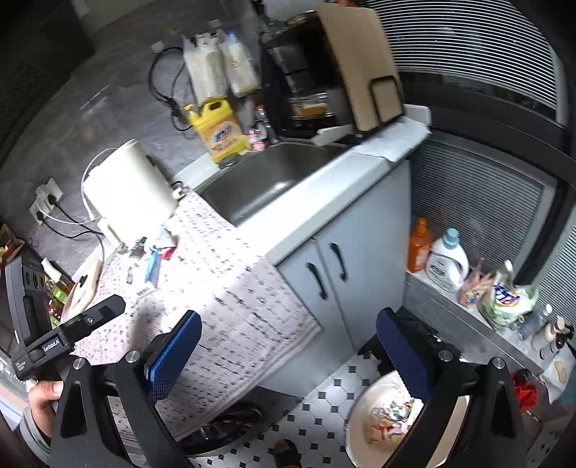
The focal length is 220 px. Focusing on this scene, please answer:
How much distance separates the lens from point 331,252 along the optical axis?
0.439m

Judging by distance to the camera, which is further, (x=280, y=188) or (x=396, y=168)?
(x=280, y=188)

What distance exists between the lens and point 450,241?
0.553m

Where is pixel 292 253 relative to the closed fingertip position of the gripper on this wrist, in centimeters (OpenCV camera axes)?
(0.7, -2.5, 24.7)

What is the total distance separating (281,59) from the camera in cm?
53.5

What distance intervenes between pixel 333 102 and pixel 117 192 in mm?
578

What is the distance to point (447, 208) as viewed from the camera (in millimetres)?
599

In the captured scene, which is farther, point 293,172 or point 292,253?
point 293,172

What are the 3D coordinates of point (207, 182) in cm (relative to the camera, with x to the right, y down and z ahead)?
(-25.5, -20.2, 64.8)

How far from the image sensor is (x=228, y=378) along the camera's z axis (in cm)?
40.2

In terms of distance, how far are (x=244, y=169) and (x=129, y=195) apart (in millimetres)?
367

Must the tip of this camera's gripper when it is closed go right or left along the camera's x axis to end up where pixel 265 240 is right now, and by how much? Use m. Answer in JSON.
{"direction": "left", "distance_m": 0.035}

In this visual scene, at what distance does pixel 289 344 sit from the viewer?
46.9 cm

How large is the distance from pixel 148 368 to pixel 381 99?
1.828 ft

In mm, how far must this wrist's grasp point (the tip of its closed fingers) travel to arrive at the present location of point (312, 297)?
357

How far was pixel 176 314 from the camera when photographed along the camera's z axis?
30.4 centimetres

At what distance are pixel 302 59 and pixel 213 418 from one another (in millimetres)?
1130

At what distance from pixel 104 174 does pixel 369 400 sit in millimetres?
775

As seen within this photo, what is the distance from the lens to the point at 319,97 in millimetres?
460

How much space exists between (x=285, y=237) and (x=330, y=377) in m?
0.936

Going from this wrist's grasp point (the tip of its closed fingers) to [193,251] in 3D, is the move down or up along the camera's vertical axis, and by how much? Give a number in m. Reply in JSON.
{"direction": "up", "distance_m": 0.027}

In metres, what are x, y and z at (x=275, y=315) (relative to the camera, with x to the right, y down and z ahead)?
(-0.024, 0.129, 0.399)

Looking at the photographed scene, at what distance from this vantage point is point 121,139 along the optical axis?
20.73 inches

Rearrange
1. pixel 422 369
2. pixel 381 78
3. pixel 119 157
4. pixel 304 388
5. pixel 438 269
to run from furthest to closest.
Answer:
pixel 304 388 → pixel 438 269 → pixel 119 157 → pixel 381 78 → pixel 422 369

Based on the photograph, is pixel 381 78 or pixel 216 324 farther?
pixel 381 78

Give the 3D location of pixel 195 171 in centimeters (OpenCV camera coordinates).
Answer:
(-34.0, -27.6, 73.2)

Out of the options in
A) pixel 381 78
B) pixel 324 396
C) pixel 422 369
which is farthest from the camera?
pixel 324 396
